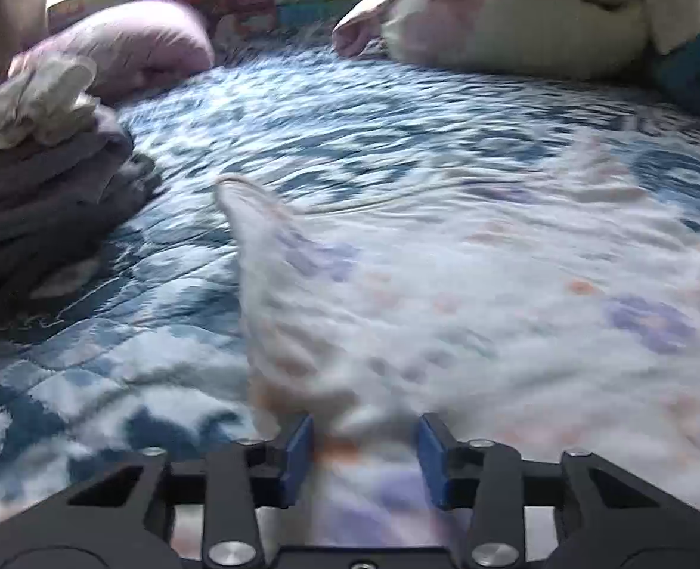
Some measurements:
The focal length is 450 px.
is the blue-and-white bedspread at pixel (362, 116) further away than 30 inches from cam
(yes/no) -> No
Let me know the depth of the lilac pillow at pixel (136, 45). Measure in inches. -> ~36.1 inches
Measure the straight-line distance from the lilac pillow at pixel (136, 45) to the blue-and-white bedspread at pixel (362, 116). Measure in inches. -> ~30.8 inches
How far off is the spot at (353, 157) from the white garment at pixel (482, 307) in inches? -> ~9.9 inches
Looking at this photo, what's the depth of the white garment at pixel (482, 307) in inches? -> ~8.2 inches
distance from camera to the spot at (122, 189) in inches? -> ~14.0 inches
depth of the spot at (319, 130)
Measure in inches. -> ~19.8 inches
